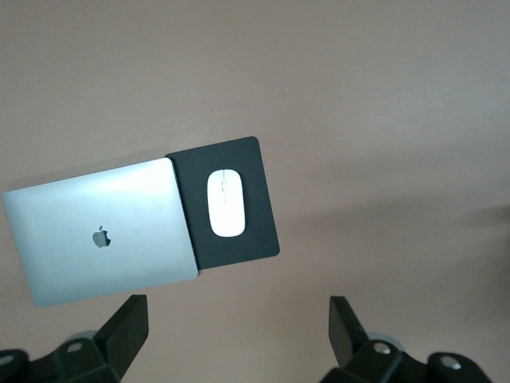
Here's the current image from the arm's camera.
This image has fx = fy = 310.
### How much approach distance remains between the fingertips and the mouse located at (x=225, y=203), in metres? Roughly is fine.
0.35 metres.

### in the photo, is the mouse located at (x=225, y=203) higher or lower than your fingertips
Higher.

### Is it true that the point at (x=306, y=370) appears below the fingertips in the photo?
Yes.

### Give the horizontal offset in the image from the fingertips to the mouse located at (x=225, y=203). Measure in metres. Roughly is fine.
0.04 metres to the left.

